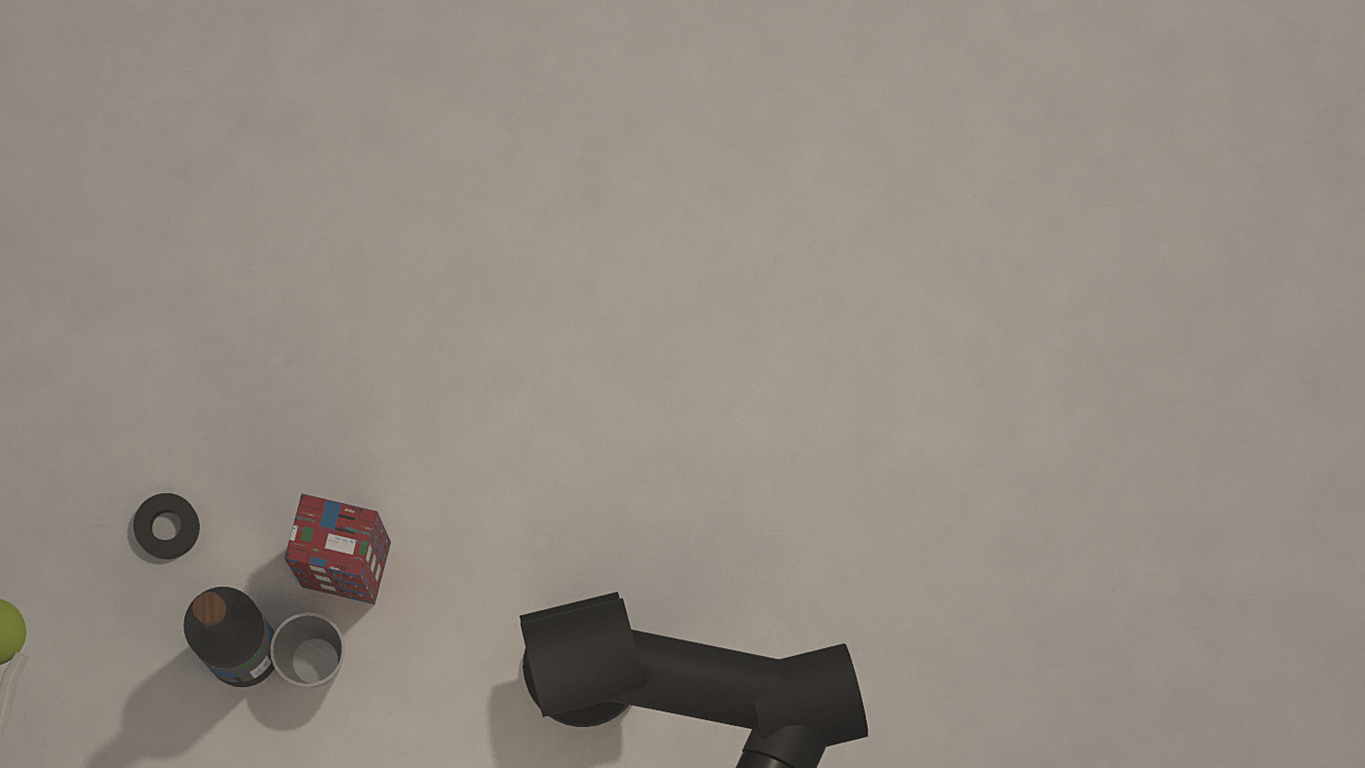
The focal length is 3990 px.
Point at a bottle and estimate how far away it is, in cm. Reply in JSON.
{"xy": [230, 635], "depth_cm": 388.9}
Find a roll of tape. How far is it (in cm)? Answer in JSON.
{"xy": [173, 544], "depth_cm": 411.6}
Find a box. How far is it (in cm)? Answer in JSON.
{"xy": [337, 549], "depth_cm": 394.4}
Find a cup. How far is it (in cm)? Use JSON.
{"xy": [307, 650], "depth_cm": 410.8}
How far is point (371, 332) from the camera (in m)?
4.18
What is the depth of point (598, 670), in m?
3.76
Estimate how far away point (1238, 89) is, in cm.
423.3
